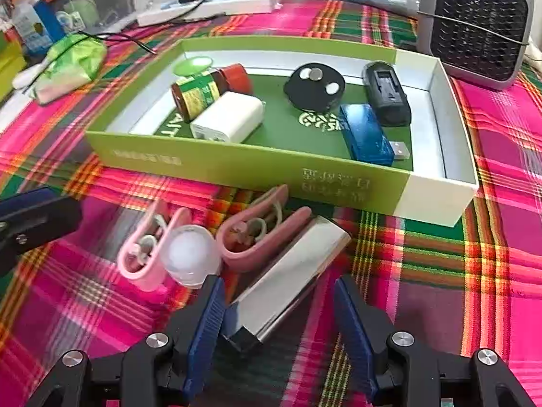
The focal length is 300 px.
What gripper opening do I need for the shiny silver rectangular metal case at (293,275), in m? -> 0.020 metres
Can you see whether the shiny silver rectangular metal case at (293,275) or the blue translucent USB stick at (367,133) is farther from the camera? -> The blue translucent USB stick
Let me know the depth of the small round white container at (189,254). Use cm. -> 12.8 centimetres
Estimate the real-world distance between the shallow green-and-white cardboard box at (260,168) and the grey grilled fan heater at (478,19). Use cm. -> 24.6 centimetres
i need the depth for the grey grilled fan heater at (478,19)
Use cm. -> 17.9 centimetres
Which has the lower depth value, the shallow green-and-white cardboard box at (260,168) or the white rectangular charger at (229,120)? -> The shallow green-and-white cardboard box
